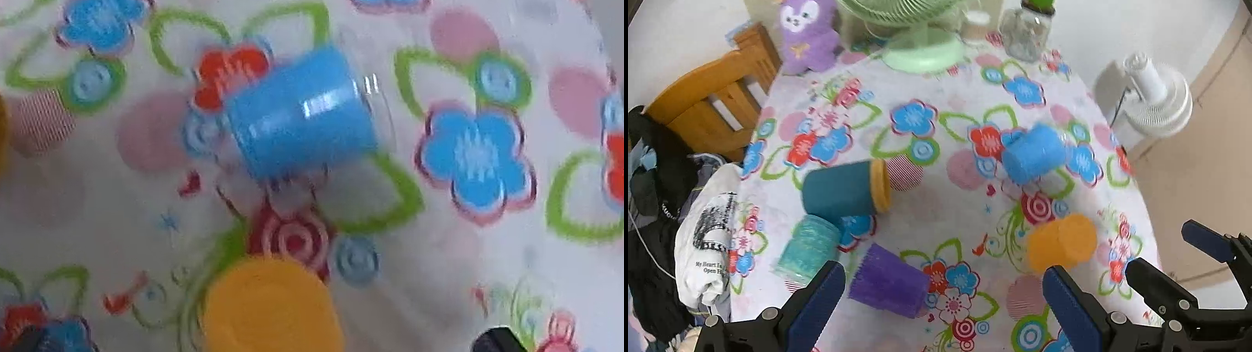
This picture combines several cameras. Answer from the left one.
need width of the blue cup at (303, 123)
7.4 cm.
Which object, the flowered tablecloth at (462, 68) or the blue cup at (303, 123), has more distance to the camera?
The flowered tablecloth.
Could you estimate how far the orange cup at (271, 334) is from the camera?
21.9 cm.
